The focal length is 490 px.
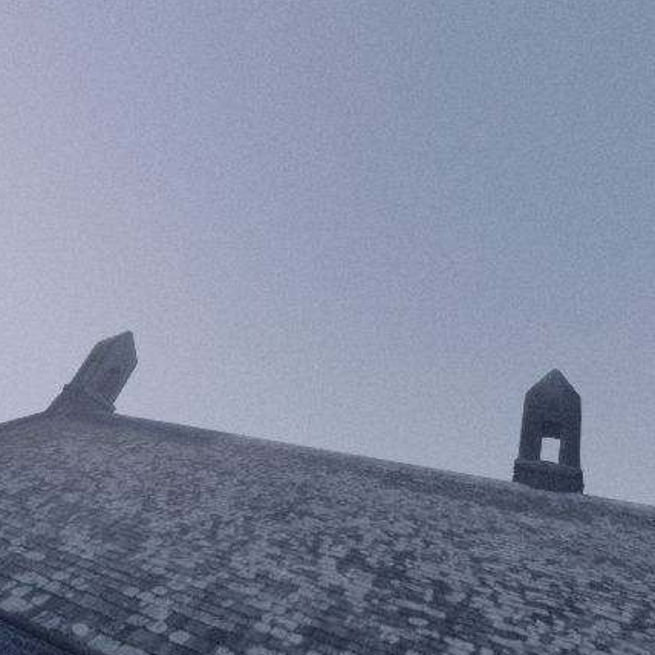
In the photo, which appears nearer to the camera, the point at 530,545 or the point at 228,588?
the point at 228,588

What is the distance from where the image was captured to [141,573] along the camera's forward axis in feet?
34.5

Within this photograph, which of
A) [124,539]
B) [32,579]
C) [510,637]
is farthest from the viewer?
[124,539]

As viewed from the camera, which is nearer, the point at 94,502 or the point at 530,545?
the point at 530,545

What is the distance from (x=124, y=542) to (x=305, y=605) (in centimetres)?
489

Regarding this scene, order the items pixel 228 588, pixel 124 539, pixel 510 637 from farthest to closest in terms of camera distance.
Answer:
pixel 124 539
pixel 228 588
pixel 510 637

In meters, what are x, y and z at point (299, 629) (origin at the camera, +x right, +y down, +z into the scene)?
(-0.46, 5.36, 8.66)

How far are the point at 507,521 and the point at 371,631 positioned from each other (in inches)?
210

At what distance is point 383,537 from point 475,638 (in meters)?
3.48

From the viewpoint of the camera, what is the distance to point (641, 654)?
7.81 meters

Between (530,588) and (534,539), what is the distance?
1987 mm

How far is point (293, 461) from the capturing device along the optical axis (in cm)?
1621

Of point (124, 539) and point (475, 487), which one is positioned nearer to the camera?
point (124, 539)

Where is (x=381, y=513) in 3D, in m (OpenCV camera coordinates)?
(1.46, 4.92, 12.68)

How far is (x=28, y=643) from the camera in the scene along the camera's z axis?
923 cm

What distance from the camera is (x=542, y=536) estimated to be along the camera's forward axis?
11.5 m

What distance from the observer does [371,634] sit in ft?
27.7

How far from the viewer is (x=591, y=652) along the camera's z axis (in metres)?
7.88

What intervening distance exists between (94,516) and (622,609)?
1214 cm

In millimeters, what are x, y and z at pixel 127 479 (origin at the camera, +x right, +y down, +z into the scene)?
(-5821, 4600, 14948)

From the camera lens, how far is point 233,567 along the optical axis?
10532mm

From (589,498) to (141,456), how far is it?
13756mm

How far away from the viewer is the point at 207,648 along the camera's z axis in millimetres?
8405
